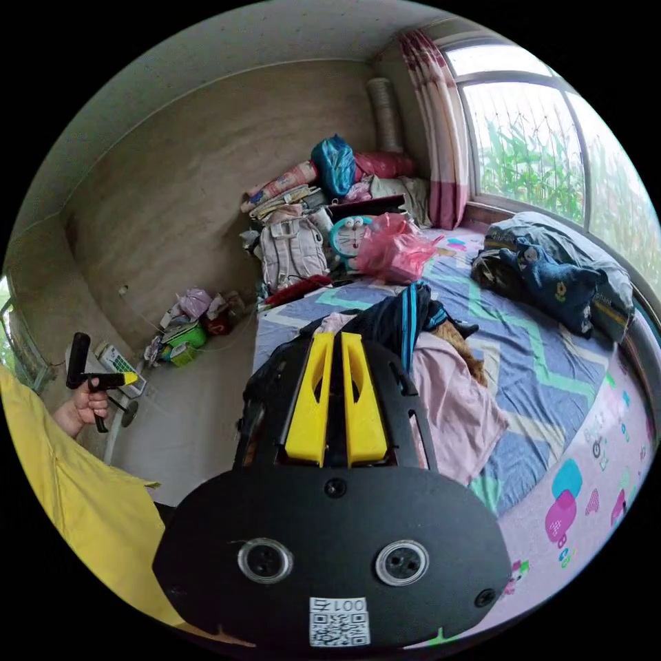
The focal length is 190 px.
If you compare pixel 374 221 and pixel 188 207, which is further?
pixel 188 207

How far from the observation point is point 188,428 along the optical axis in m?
1.321

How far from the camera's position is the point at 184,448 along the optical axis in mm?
1175

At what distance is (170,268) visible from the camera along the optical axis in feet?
5.999

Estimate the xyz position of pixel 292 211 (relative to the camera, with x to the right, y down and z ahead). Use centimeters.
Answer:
(-25.0, -77.4, 103.7)

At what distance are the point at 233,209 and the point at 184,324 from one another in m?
1.548

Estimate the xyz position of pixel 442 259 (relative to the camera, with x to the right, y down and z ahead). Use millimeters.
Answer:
(638, -441, 963)

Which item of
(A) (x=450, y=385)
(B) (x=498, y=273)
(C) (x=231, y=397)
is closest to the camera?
(A) (x=450, y=385)

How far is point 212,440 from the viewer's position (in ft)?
3.982

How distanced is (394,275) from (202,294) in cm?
224.8

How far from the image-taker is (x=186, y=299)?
191.1cm

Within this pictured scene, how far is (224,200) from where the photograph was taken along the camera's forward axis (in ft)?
5.278

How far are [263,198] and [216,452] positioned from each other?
2153mm

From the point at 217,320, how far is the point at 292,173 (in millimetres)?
1862

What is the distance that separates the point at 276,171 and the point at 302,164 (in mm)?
435

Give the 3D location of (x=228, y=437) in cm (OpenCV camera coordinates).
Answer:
(-78.0, 76.3, 121.3)

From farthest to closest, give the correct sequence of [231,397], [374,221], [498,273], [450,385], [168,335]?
[168,335] > [231,397] > [374,221] > [498,273] > [450,385]

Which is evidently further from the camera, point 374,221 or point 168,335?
point 168,335

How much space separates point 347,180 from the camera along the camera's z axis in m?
1.439

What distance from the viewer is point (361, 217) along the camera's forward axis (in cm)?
101.7

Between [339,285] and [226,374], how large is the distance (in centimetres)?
145.7

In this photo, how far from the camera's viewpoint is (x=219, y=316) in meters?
2.176

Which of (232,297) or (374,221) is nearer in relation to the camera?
(374,221)
